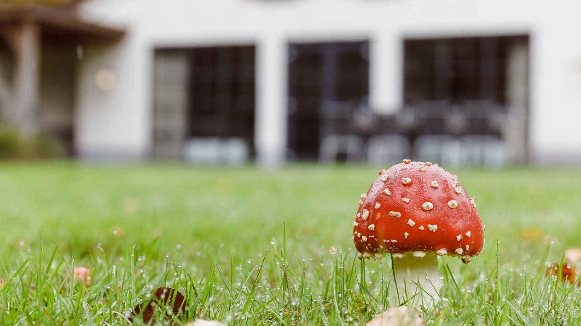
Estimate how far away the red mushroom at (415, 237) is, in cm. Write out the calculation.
Endpoints: (476, 206), (394, 300)
Actual size ≈ 27.5 cm
Size in pixels = sqrt((476 - 394)^2 + (300 - 206)^2) = 125 px
Focal length ≈ 850 px
Distance from the camera = focal length * actual size / size in pixels = 850 * 27.5 / 125 = 187.0 cm
